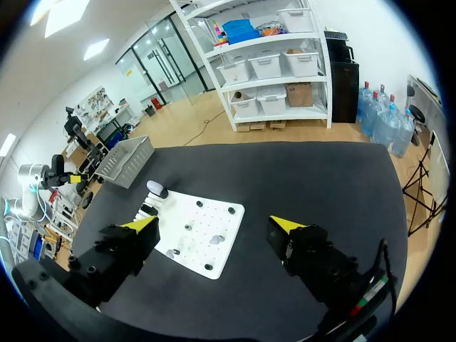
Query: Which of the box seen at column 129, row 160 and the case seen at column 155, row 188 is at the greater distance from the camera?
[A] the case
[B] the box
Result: B
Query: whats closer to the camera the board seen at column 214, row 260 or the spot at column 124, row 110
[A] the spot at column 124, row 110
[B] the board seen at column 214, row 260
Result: B
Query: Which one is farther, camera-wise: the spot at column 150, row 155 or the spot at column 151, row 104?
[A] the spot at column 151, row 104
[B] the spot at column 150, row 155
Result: A
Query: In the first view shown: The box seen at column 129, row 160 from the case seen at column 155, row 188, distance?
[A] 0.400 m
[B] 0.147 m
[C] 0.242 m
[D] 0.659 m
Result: C
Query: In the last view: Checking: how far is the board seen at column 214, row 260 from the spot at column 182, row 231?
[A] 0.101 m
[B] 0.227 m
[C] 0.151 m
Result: A
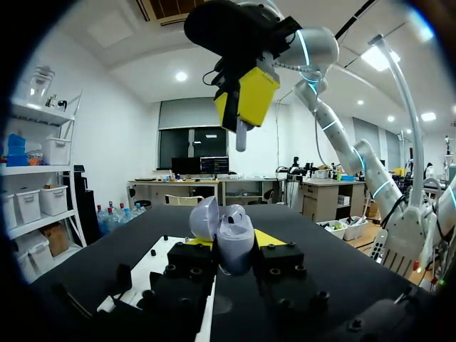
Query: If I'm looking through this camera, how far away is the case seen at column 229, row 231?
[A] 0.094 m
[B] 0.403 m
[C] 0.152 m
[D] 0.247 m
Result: A
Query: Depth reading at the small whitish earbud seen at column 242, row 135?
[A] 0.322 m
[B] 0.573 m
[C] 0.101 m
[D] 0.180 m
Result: C
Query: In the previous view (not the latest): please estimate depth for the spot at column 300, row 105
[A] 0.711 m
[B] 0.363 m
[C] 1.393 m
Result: C
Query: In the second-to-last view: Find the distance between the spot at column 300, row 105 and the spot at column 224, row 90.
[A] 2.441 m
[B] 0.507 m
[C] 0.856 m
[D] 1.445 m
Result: C
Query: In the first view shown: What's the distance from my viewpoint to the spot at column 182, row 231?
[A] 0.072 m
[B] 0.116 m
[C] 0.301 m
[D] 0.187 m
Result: C
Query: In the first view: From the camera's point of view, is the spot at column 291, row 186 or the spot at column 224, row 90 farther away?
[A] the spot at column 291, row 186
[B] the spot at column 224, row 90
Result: B
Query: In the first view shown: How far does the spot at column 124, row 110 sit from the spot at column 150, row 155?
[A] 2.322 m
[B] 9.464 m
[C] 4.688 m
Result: C
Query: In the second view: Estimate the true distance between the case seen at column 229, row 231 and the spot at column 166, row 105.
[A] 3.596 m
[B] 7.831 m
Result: A
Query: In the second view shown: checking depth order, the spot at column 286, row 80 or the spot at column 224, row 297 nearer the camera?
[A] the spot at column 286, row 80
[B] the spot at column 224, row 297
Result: B
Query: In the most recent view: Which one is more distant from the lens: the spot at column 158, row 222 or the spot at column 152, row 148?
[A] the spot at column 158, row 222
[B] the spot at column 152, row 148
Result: B
